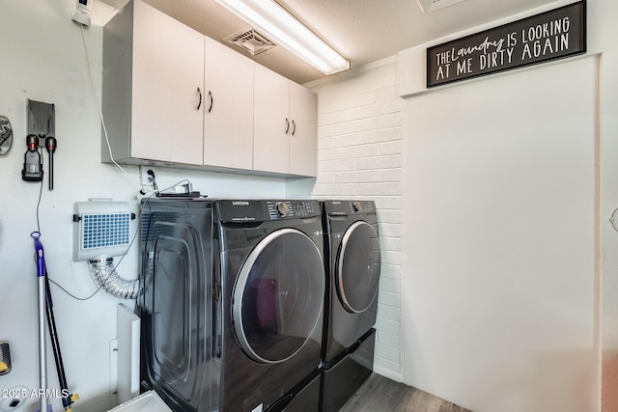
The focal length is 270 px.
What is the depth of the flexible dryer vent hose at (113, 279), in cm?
157.1
